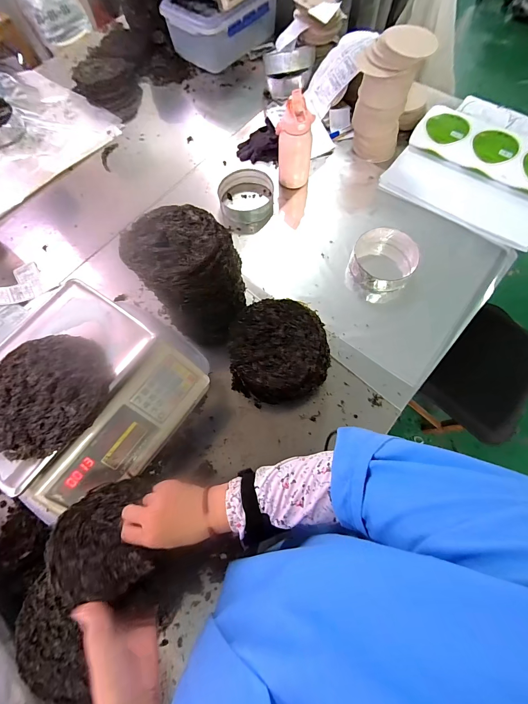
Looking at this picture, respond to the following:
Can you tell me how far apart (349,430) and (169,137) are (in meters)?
1.35

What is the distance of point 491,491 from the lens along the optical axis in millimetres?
208

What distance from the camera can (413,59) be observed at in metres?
0.87

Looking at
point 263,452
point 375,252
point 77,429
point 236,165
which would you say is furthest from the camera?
point 236,165

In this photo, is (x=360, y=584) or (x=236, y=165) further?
(x=236, y=165)

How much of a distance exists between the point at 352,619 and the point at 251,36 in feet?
6.90

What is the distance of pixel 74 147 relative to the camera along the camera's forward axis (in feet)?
3.78

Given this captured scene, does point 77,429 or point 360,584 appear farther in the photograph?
point 77,429

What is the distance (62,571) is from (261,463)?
46.2 cm

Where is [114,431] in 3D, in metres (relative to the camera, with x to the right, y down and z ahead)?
(-0.264, 0.141, 0.536)

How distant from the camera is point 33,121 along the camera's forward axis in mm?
1225

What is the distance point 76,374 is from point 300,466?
1.265ft

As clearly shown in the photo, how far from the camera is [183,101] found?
1.36m

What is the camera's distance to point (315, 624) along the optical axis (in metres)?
0.21

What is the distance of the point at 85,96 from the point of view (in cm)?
129.1

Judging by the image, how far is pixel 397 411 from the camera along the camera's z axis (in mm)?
775

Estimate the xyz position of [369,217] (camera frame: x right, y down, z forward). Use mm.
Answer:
(442, -563, 1296)

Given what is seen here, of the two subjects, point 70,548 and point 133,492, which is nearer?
point 70,548

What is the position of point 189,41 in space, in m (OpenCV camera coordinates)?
(-0.343, -1.429, 1.427)

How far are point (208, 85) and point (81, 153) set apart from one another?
2.102ft

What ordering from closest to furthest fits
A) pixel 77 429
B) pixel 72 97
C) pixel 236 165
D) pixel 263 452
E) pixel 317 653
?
pixel 317 653 → pixel 77 429 → pixel 263 452 → pixel 236 165 → pixel 72 97

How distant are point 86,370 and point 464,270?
1202mm

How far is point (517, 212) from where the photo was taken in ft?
3.28
